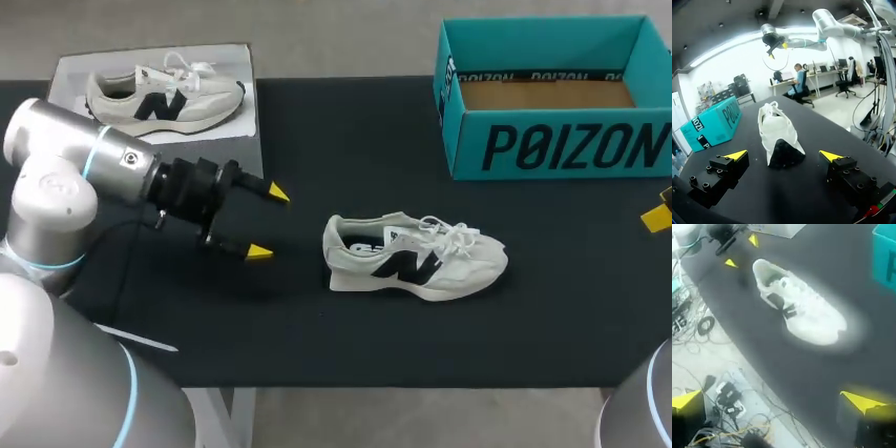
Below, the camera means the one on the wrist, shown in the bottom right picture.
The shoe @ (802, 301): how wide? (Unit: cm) Maybe 9.6 cm.
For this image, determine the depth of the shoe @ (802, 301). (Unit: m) Around 0.417 m.
